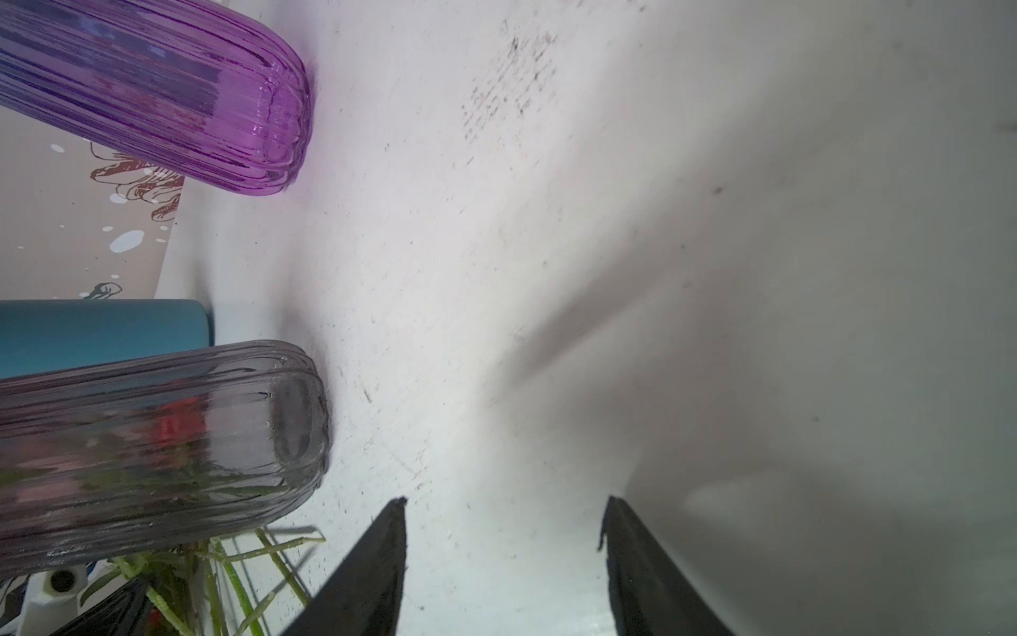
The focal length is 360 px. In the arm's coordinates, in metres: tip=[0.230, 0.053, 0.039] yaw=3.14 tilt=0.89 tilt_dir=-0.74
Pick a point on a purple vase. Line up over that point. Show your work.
Purple vase: at (171, 80)
Where the gripper would land: (560, 485)
Error right in the picture ~ -0.204 m
Error up in the picture ~ 0.183 m
Picture right, in the arm's axes = (cos(yaw), sin(yaw)) = (cos(3.14), sin(3.14)) = (-1.000, 0.002)
Picture up, in the arm's axes = (-sin(yaw), cos(yaw)) = (-0.002, -1.000)
Move = error right * picture right + error up * picture up = -0.204 * (-1.000, 0.002) + 0.183 * (-0.002, -1.000) = (0.204, -0.183) m
Target = tip + move = (0.230, 0.053) + (0.204, -0.183) = (0.434, -0.130) m
Distance to move = sqrt(0.204**2 + (-0.183)**2) = 0.274 m
Lined up already (within 0.02 m)? 0.274 >= 0.02, so no
